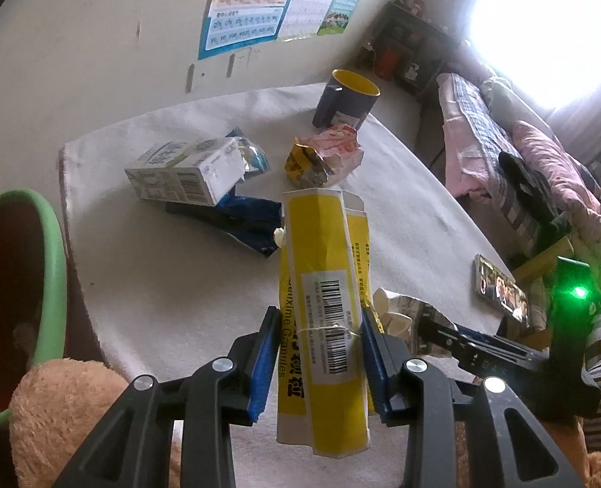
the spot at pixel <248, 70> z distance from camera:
76.8 centimeters
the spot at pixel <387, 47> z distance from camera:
180.5 centimeters
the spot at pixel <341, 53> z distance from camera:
144.8 centimeters
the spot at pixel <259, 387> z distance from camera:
7.4 centimeters
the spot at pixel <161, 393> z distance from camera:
6.6 centimeters
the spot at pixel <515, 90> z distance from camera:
133.5 centimeters
